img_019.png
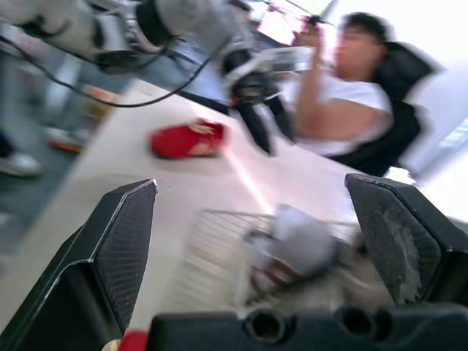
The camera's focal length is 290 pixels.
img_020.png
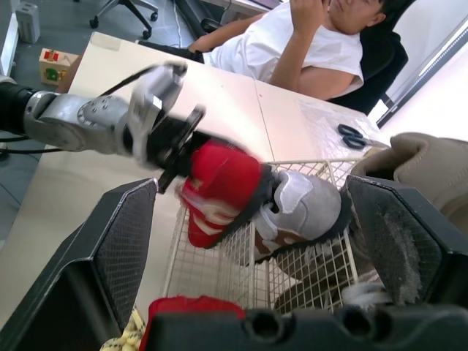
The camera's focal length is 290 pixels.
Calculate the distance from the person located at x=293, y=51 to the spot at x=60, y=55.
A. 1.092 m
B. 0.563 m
A
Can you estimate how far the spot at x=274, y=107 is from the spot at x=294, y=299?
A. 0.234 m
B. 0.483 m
B
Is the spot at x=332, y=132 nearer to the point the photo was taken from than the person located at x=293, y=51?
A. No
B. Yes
B
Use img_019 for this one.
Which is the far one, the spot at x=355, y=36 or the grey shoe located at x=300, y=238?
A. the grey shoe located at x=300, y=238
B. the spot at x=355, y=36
B
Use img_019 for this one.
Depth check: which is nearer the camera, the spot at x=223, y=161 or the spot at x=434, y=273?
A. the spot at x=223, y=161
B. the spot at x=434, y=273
B
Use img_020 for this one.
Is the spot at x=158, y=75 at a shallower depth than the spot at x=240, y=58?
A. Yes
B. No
A
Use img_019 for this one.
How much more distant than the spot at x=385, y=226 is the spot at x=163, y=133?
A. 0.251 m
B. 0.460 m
B
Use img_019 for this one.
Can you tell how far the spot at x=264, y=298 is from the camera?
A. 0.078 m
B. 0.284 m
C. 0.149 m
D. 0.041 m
B
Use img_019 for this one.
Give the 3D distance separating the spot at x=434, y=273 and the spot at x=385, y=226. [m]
0.018 m
